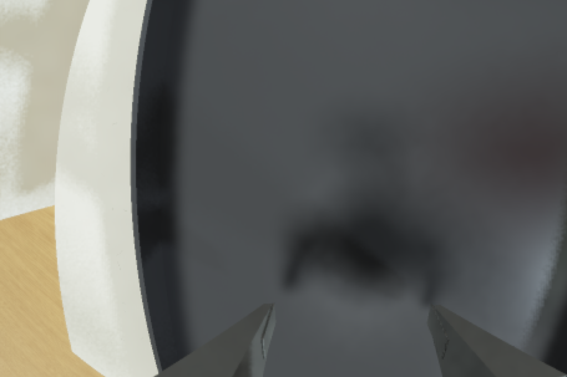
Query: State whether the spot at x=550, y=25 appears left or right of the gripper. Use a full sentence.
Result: Compared with the jaws, the spot at x=550, y=25 is off to the right.
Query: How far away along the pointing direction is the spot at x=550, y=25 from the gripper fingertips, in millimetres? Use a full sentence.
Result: Moving straight along its axis, the tool tip reaches the level of the spot at x=550, y=25 after 8 mm.
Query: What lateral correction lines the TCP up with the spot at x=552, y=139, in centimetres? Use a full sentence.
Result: The arm's lateral step to align the jaws with the spot at x=552, y=139 is 8.4 cm right.
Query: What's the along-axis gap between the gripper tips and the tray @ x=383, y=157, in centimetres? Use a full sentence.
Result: To be level with the tray @ x=383, y=157, the gripper must still advance 1.3 cm.
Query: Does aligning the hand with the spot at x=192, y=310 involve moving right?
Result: No.
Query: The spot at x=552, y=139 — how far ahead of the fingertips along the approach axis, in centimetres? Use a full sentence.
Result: Along where the gripper points, the separation between its tips and the spot at x=552, y=139 is 0.6 cm.
